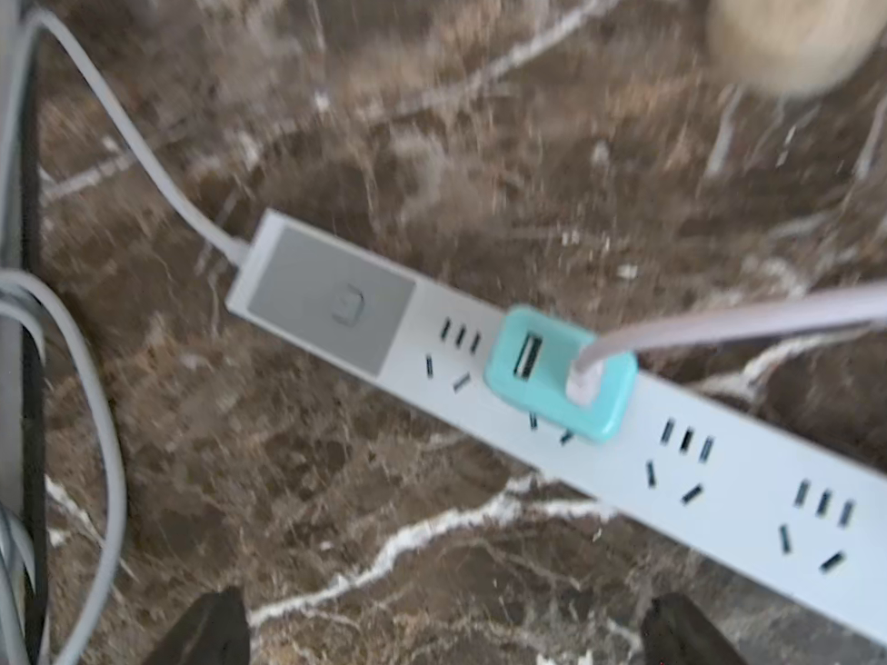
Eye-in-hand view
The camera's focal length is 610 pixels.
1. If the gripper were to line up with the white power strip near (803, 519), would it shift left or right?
Hmm, right.
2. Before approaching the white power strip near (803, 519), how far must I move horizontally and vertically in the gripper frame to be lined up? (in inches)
Go 4.4 in to the right and 2.3 in down.
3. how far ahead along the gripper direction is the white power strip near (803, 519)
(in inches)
2.9 in ahead.
